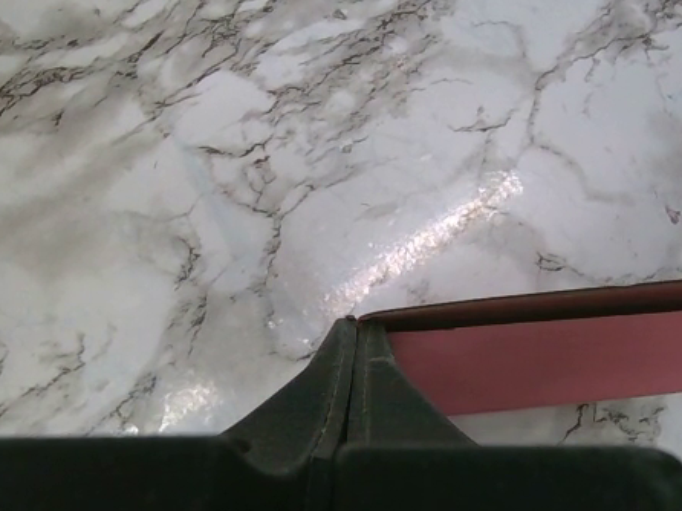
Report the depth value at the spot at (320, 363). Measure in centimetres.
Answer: 11.2
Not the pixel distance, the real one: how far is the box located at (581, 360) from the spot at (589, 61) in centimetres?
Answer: 18.9
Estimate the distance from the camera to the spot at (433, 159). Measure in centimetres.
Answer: 26.6
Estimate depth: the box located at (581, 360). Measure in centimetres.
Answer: 16.0
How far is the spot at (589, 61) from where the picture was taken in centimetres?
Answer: 28.9
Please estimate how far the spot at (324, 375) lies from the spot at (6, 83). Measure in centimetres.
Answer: 22.6
